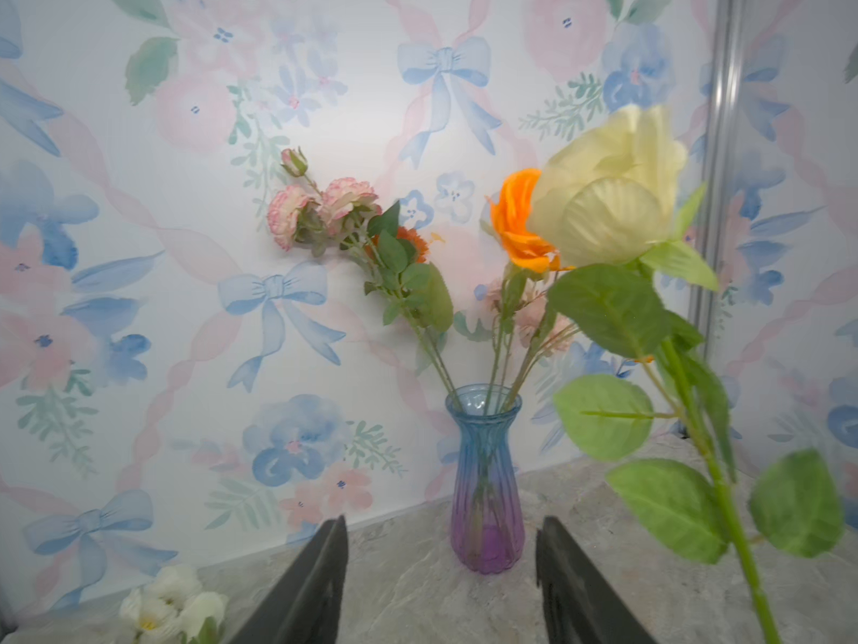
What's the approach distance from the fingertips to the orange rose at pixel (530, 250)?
20.4 centimetres
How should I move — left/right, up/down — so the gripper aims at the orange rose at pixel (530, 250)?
right 7.0 centimetres and up 1.6 centimetres
